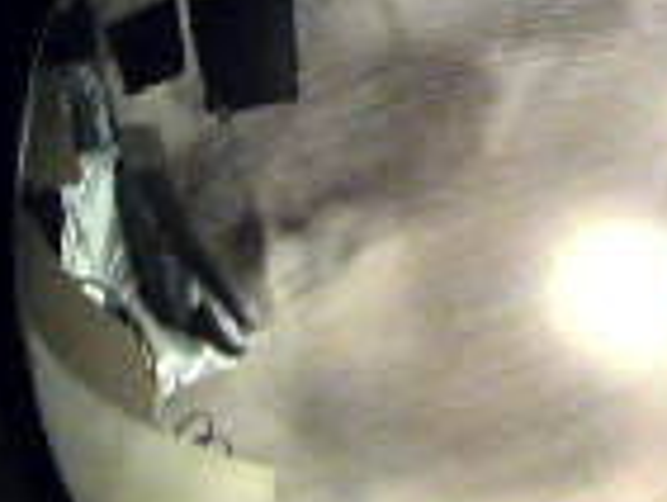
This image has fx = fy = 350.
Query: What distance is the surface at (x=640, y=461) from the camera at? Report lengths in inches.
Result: 5.6 in
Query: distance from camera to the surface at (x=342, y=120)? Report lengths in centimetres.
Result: 13.8 cm
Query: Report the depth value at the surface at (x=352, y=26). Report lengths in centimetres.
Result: 12.6 cm
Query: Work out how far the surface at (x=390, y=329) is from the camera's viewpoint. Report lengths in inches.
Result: 6.3 in
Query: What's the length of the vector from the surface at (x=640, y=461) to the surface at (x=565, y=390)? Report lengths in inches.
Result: 3.4 in
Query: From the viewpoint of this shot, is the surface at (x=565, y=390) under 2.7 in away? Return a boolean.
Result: False
